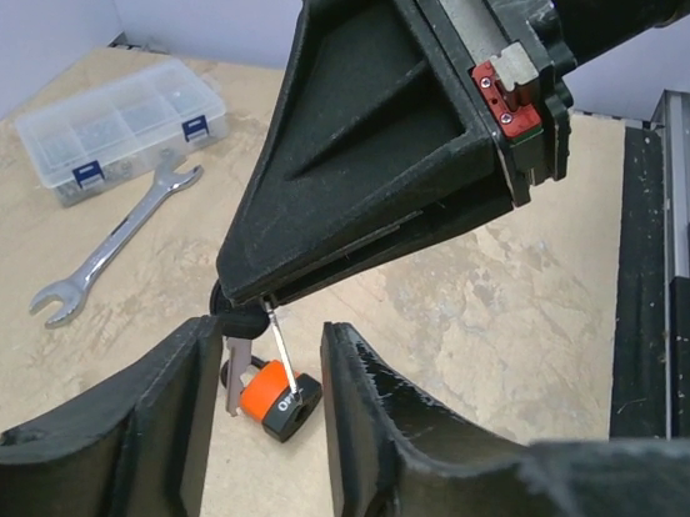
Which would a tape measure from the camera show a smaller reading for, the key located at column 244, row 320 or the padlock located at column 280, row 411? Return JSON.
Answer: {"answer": "the key"}
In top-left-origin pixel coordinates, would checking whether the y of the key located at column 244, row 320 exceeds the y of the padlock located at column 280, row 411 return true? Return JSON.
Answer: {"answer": "no"}
